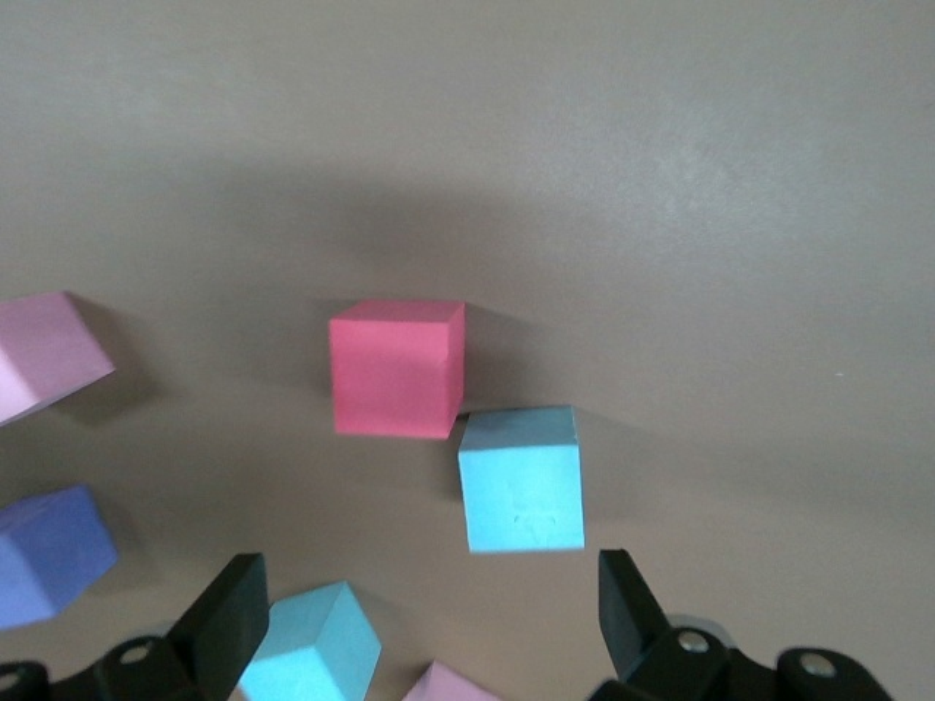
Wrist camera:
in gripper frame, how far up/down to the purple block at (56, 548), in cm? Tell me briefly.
It's 9.0cm down.
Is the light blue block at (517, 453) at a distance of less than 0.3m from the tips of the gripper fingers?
Yes.
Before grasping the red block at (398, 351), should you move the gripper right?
No.
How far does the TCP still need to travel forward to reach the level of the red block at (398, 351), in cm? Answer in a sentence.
Looking down the gripper's axis, the fingertips are behind the red block at (398, 351) by 12.4cm.
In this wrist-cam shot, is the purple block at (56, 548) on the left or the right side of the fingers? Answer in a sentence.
With the gripper as reference, the purple block at (56, 548) sits to the left.
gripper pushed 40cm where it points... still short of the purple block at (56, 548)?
No.
